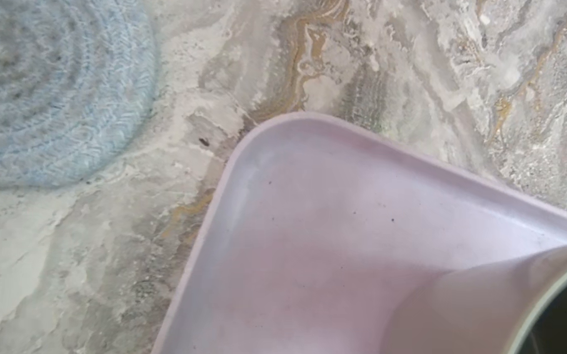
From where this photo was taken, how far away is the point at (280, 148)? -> It's about 19.2 cm away.
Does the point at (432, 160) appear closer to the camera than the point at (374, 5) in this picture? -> Yes
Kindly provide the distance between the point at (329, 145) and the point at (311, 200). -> About 2.5 cm.
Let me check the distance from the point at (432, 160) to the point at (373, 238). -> It comes to 4.1 cm.
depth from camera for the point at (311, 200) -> About 18.6 cm from the camera.
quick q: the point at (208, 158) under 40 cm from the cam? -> Yes
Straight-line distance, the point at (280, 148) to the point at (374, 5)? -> Looks like 8.3 cm.
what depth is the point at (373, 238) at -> 18.0 cm from the camera.
